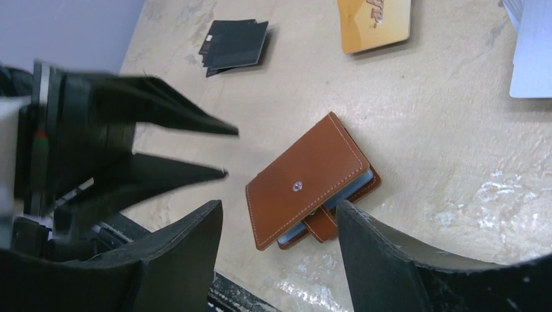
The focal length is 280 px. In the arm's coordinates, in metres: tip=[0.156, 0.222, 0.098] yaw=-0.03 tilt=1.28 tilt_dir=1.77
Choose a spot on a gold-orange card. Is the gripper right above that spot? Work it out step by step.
Gold-orange card: pixel (374, 19)
Spot straight below the gripper: (351, 229)
Error right in the picture ≈ 0.048 m
Error up in the picture ≈ 0.167 m
Picture right, in the arm's axes = (cos(yaw), sin(yaw)) = (cos(-0.03), sin(-0.03)) = (1.000, -0.030)
Picture up, in the arm's axes = (-sin(yaw), cos(yaw)) = (0.030, 1.000)
Move = error right × picture right + error up × picture up = 0.048 × (1.000, -0.030) + 0.167 × (0.030, 1.000) = (0.053, 0.166) m
New position = tip + move = (0.156, 0.222) + (0.053, 0.166) = (0.209, 0.388) m
Length of the move = √(0.053² + 0.166²) = 0.174 m
Lined up (within 0.02 m)? 0.174 ≥ 0.02, so no
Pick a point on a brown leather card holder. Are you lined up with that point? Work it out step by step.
Brown leather card holder: pixel (323, 167)
Spot straight below the gripper: (351, 229)
Error right in the picture ≈ -0.002 m
Error up in the picture ≈ 0.040 m
Picture right, in the arm's axes = (cos(yaw), sin(yaw)) = (cos(-0.03), sin(-0.03)) = (1.000, -0.030)
Picture up, in the arm's axes = (-sin(yaw), cos(yaw)) = (0.030, 1.000)
Move = error right × picture right + error up × picture up = -0.002 × (1.000, -0.030) + 0.040 × (0.030, 1.000) = (-0.001, 0.040) m
New position = tip + move = (0.156, 0.222) + (-0.001, 0.040) = (0.155, 0.262) m
Length of the move = √((-0.001)² + 0.040²) = 0.040 m
Lined up (within 0.02 m)? 0.040 ≥ 0.02, so no
